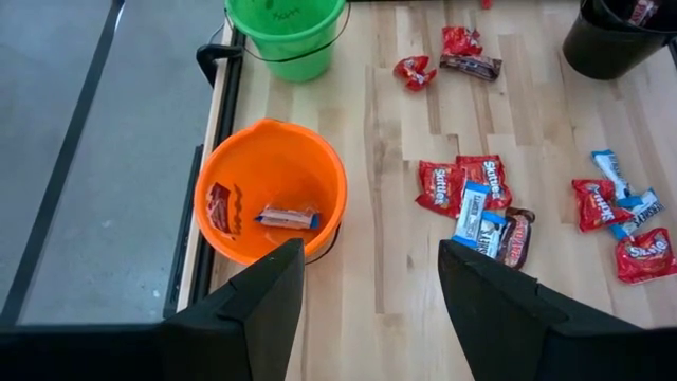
As a shutter curtain closes across the frame starting from the left, which is hidden last, the red packet located at (x=482, y=167) or the orange pail?

The red packet

If this photo were flipped vertically, would the orange pail appear on the left or right side of the gripper?

Left

After a quarter turn to the right, which edge would the red packet located at (x=482, y=167) be closer to, the bottom or top?

Bottom

